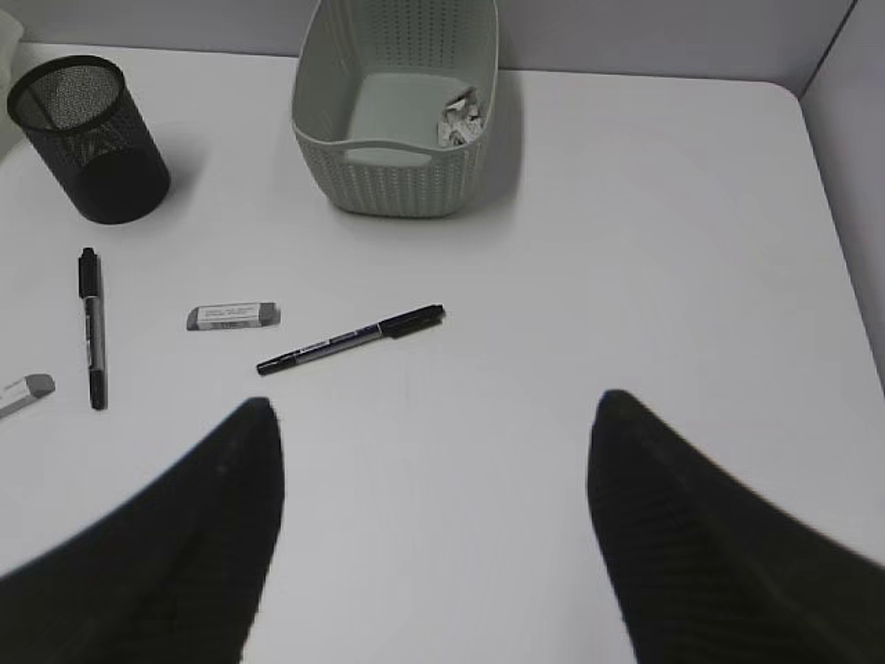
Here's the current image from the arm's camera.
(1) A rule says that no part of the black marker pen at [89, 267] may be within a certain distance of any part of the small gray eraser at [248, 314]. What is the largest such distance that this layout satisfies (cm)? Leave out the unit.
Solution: 5.5
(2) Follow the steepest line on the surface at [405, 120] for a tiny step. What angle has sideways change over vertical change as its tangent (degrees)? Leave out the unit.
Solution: 89
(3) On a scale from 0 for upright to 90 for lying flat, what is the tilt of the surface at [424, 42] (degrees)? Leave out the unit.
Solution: 11
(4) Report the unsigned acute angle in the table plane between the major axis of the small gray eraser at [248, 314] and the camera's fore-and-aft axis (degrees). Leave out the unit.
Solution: 87
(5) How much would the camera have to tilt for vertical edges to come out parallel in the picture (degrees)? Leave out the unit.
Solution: 60
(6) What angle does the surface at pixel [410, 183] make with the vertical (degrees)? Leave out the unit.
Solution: 9
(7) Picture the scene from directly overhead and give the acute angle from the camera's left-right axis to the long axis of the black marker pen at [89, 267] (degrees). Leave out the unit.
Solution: 73
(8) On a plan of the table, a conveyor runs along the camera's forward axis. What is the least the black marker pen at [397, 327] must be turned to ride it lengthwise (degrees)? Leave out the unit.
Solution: 71
